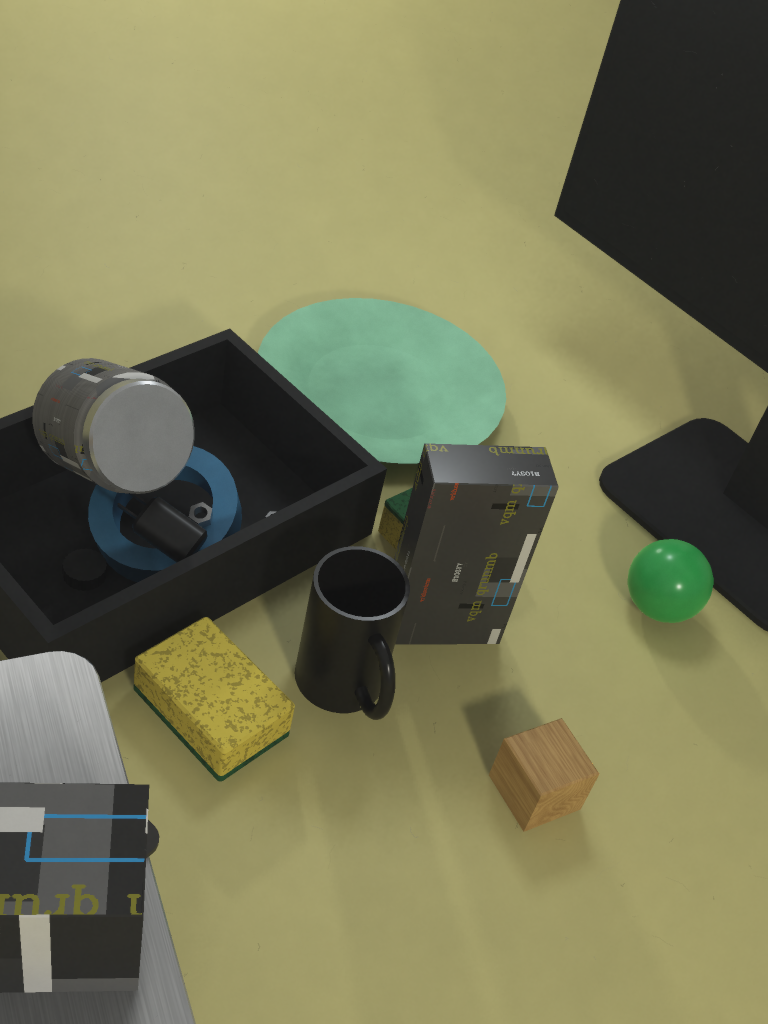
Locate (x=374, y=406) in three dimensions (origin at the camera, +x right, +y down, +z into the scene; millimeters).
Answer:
(-9, -95, 1143)

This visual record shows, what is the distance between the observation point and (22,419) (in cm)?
95.4

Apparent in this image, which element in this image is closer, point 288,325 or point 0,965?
point 0,965

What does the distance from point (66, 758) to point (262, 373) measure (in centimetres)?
44.3

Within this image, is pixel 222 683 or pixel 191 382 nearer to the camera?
pixel 222 683

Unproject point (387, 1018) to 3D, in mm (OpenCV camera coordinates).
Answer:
(2, 304, 761)

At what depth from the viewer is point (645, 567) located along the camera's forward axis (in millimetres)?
991

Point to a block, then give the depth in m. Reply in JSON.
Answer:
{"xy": [543, 774], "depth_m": 0.844}

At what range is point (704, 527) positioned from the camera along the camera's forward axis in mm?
1097

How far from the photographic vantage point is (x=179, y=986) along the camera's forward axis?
0.607 m

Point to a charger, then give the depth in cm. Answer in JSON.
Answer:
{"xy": [167, 528], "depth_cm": 90.9}

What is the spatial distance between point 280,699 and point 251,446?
0.944 ft

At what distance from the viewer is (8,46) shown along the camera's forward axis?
148.7 centimetres

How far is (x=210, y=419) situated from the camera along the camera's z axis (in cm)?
109.6

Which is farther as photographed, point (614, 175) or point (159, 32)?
point (159, 32)

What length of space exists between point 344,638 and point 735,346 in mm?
435

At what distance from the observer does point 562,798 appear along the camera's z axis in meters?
0.854

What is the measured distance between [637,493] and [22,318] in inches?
22.60

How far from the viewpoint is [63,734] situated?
2.270 ft
